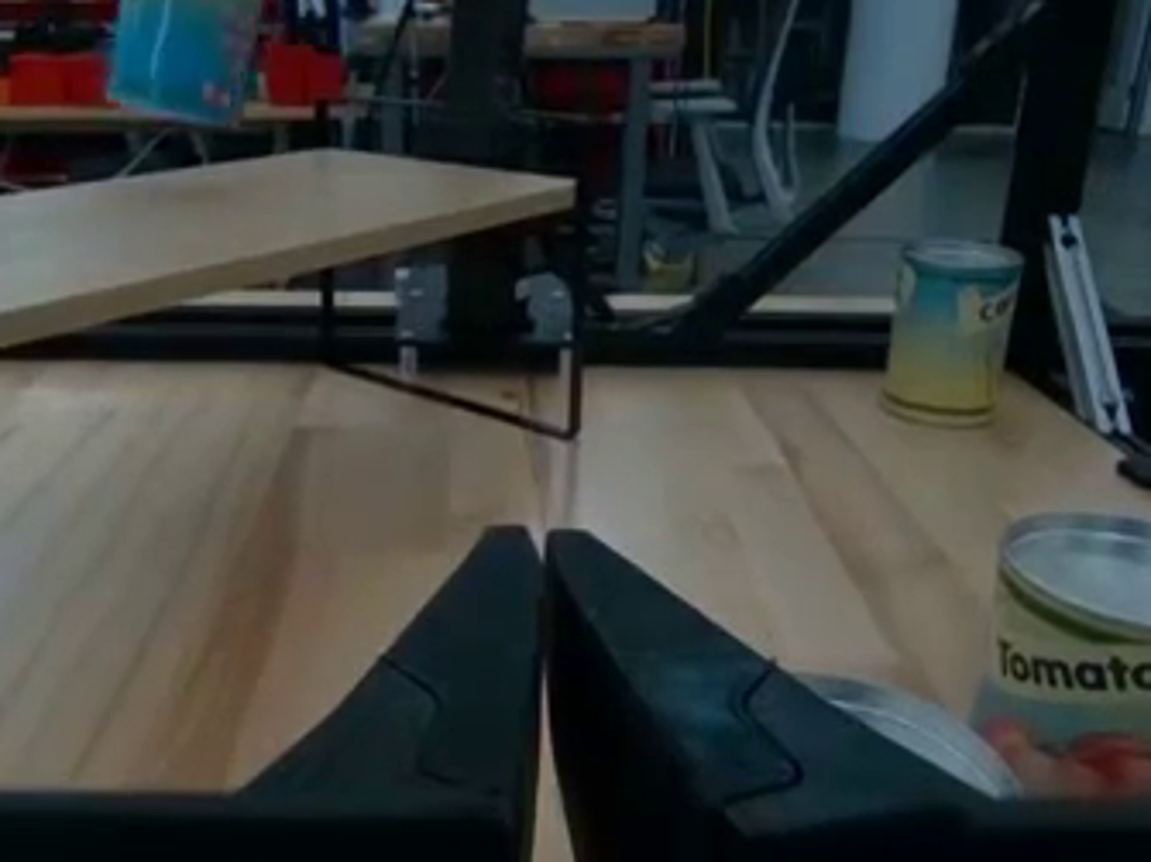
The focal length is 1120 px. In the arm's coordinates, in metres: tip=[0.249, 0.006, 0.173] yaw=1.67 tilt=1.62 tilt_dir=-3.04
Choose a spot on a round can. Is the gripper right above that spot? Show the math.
Round can: at (1132, 606)
Going straight down, the gripper lands: below the image
Gap right in the image ≈ 0.172 m
Gap up in the image ≈ 0.169 m
Image right, in the arm's axes = (cos(yaw), sin(yaw)) = (cos(1.67), sin(1.67)) = (-0.099, 0.995)
Image up, in the arm's axes = (-sin(yaw), cos(yaw)) = (-0.995, -0.099)
Move = gap right × image right + gap up × image up = 0.172 × (-0.099, 0.995) + 0.169 × (-0.995, -0.099) = (-0.185, 0.154) m
Goal = tip + move = (0.249, 0.006) + (-0.185, 0.154) = (0.064, 0.160) m
Length of the move = √((-0.185)² + 0.154²) = 0.241 m
Lined up (within 0.02 m)? 0.241 ≥ 0.02, so no
